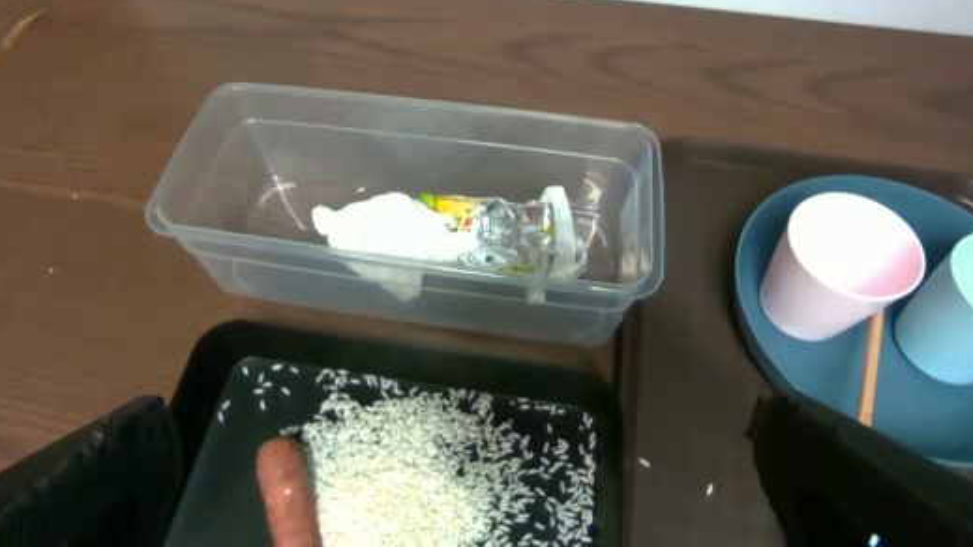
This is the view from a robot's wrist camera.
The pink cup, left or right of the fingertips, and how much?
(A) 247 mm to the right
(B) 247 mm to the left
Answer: A
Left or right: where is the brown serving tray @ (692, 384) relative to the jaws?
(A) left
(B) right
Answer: B
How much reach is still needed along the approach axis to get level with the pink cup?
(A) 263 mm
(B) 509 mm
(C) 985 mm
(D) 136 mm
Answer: A
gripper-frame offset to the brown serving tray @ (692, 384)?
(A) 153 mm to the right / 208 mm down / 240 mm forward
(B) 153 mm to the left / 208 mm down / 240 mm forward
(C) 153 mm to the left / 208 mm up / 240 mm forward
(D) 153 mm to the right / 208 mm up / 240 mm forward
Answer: A
